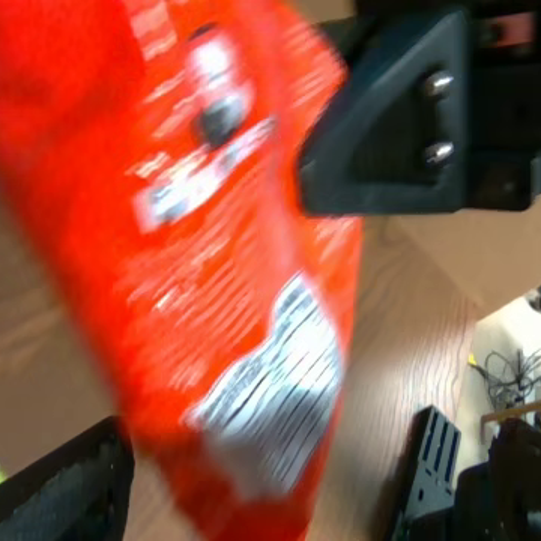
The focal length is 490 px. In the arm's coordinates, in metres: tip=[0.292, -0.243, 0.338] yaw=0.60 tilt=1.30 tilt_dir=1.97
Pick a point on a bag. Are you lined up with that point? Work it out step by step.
Bag: pixel (143, 102)
Going straight down, the gripper lands at: (245, 479)
Error right in the image ≈ -0.053 m
Error up in the image ≈ 0.034 m
Image right, in the arm's axes = (cos(yaw), sin(yaw)) = (cos(0.60), sin(0.60)) = (0.825, 0.565)
Image up, in the arm's axes = (-sin(yaw), cos(yaw)) = (-0.565, 0.825)
Move = error right × image right + error up × image up = -0.053 × (0.825, 0.565) + 0.034 × (-0.565, 0.825) = (-0.063, -0.002) m
Goal = tip + move = (0.292, -0.243) + (-0.063, -0.002) = (0.229, -0.245) m
Length of the move = √((-0.063)² + (-0.002)²) = 0.063 m
Lined up (within 0.02 m)? 0.063 ≥ 0.02, so no
